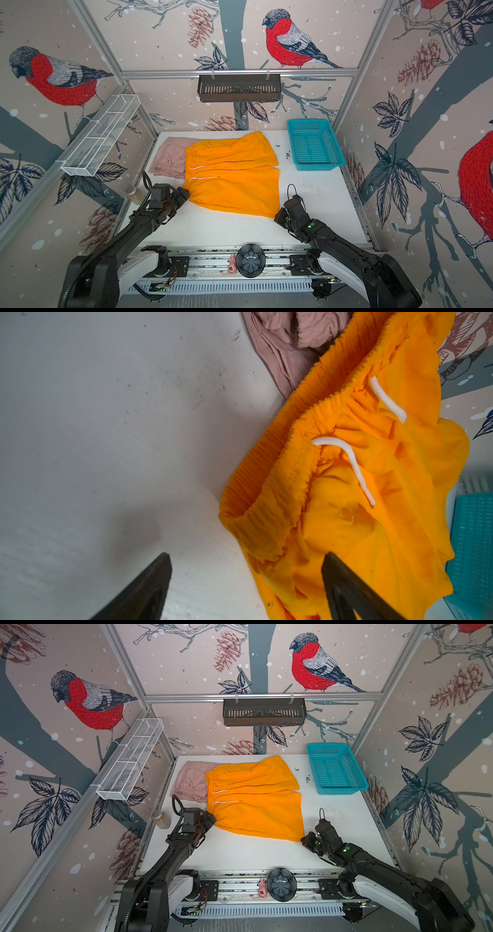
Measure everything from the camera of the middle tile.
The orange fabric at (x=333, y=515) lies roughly 0.075 m from the fingertips.
